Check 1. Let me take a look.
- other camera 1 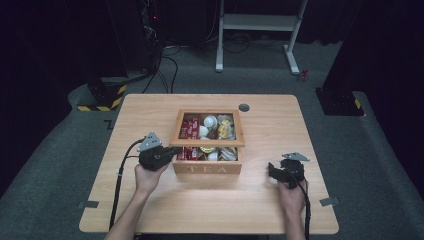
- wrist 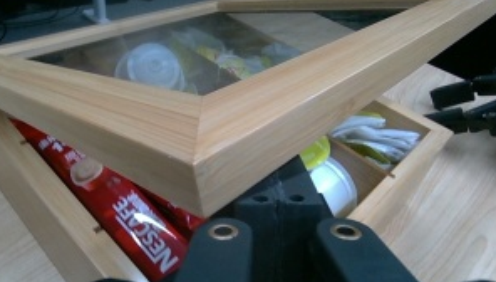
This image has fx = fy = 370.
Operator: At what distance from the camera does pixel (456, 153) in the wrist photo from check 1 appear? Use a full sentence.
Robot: Pixel (456, 153) in the wrist photo from check 1 appears at a camera distance of 36.8 cm.
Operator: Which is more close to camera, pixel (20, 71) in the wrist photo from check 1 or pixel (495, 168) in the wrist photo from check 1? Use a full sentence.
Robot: Of pixel (20, 71) in the wrist photo from check 1 and pixel (495, 168) in the wrist photo from check 1, the one in front from the camera's view is pixel (20, 71) in the wrist photo from check 1.
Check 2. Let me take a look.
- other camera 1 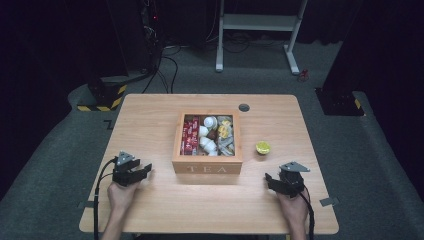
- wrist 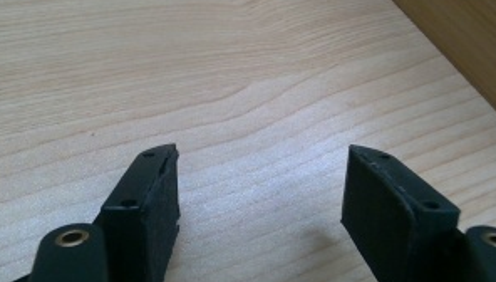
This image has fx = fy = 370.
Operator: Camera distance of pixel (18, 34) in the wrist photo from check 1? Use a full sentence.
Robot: Measured from the camera, pixel (18, 34) in the wrist photo from check 1 is 170.9 cm away.
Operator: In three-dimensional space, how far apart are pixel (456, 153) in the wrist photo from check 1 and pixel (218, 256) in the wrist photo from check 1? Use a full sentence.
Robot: Taking depth into account, pixel (456, 153) in the wrist photo from check 1 and pixel (218, 256) in the wrist photo from check 1 are 37.0 cm apart.
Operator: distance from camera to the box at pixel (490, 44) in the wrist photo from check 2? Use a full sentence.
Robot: The z-distance from the camera to the box at pixel (490, 44) in the wrist photo from check 2 is 14.9 cm.
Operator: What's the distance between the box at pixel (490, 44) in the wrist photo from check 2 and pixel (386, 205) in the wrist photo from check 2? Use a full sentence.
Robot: distance from the box at pixel (490, 44) in the wrist photo from check 2 to pixel (386, 205) in the wrist photo from check 2 is roughly 11.0 cm
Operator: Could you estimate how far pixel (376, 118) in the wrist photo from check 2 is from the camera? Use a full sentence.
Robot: The range from the camera to pixel (376, 118) in the wrist photo from check 2 is 14.3 cm.
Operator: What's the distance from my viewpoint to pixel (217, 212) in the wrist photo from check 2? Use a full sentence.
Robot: The distance from the camera to pixel (217, 212) in the wrist photo from check 2 is 11.3 cm.
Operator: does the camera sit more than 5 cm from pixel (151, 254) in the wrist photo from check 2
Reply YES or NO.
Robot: YES
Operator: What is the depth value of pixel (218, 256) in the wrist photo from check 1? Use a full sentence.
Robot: From where the picture was taken, pixel (218, 256) in the wrist photo from check 1 is about 6.4 cm away.
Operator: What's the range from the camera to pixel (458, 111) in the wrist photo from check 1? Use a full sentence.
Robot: Pixel (458, 111) in the wrist photo from check 1 sits 35.0 cm from the camera.
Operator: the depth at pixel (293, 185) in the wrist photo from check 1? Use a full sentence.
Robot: The distance from the camera to pixel (293, 185) in the wrist photo from check 1 is 8.5 cm.
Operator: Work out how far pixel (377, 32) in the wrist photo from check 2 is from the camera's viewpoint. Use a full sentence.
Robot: Along the camera's viewing axis, pixel (377, 32) in the wrist photo from check 2 is 17.3 cm out.
